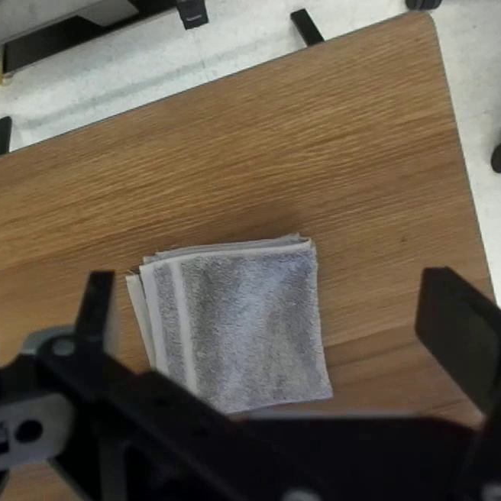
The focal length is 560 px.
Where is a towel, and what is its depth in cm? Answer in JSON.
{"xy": [253, 326], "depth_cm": 54.6}
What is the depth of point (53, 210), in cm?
54.3
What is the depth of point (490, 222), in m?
1.176
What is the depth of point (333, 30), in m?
1.118
